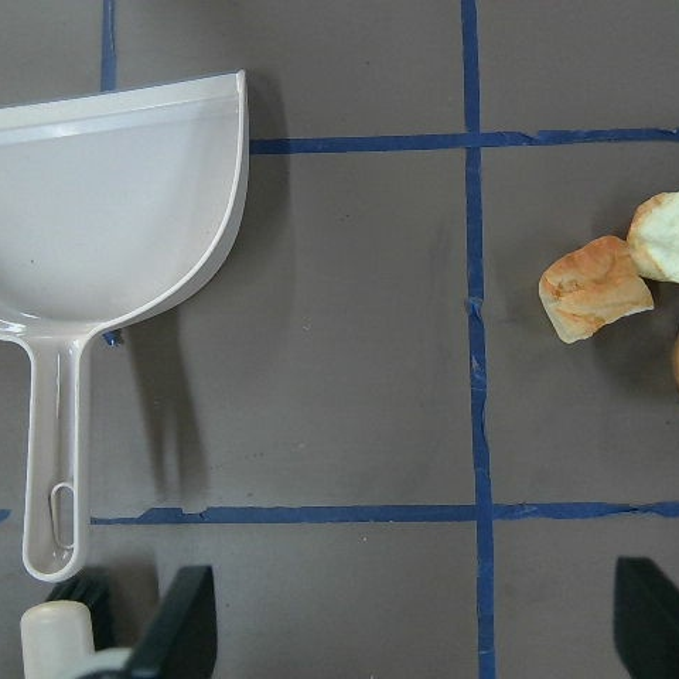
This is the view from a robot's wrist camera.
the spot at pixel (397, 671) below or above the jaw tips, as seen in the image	Below
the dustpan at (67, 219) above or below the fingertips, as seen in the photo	Above
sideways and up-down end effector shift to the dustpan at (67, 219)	Left 20.5 cm and up 10.9 cm
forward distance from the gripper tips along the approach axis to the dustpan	27.6 cm
